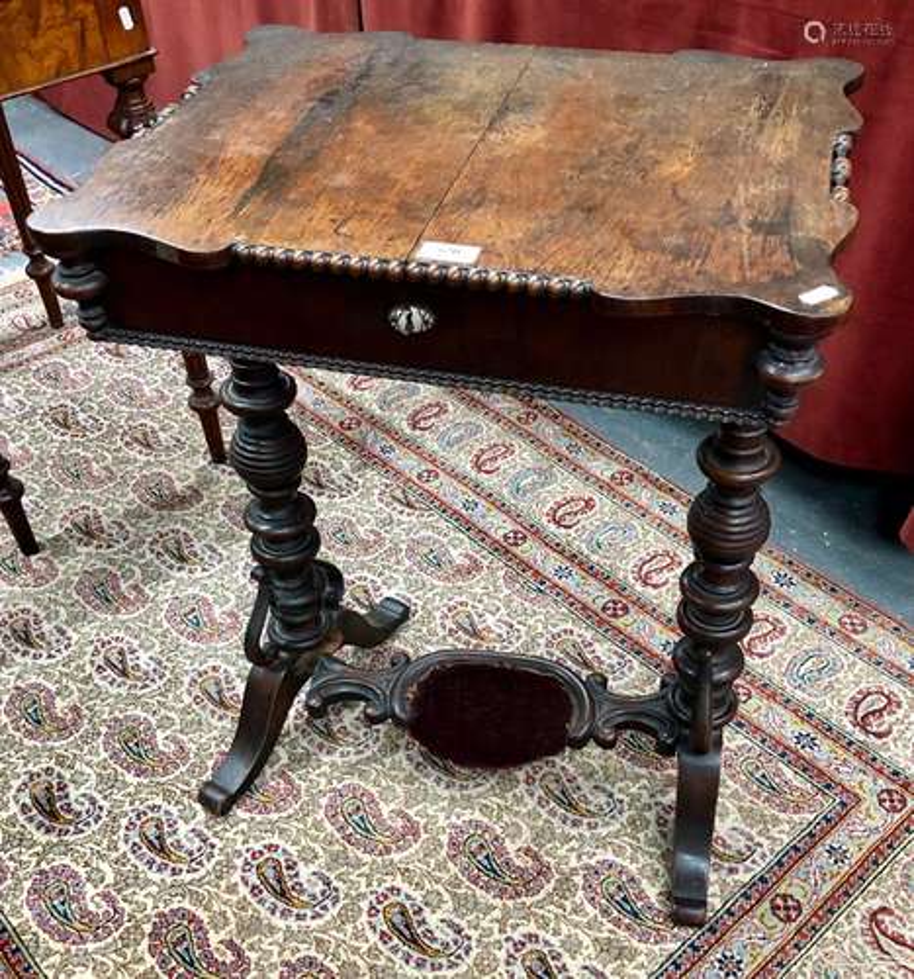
Tip to tip, the beaded molding trim near (433, 378) measures about 1.7 feet.
The distance between the lens and the serpentine shaped table top is 4.3 feet.
Taking its longest dimension, the serpentine shaped table top measures about 2.1 feet.
Looking at the beaded molding trim near (433, 378) and the scrolled table foot near (693, 829), the one further back is the scrolled table foot.
distance from the scrolled table foot near (693, 829) to the turned wooden leg near (715, 639) is roughly 0.7 feet
